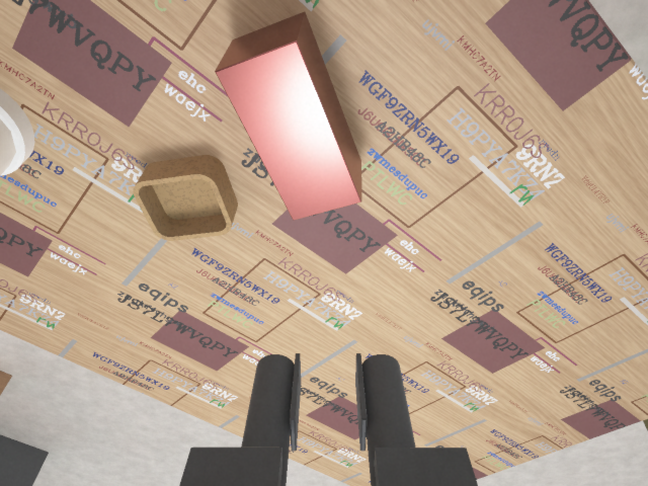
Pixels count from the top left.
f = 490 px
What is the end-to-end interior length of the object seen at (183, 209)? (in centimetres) 6.9 centimetres
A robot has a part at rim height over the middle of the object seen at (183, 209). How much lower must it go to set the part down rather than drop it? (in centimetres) 2.7 centimetres
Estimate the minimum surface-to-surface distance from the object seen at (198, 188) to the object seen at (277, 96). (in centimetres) 6.1 centimetres
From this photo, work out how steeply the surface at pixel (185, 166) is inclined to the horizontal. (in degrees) 90°
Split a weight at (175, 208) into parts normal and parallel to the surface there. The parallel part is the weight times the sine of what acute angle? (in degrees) 0°
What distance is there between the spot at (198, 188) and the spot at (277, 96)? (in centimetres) 16.1 centimetres
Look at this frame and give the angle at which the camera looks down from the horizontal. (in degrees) 49°
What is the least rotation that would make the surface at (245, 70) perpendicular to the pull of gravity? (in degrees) 0°
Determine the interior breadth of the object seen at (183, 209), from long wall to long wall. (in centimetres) 5.9 centimetres
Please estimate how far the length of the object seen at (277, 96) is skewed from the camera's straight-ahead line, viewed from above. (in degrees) 25°
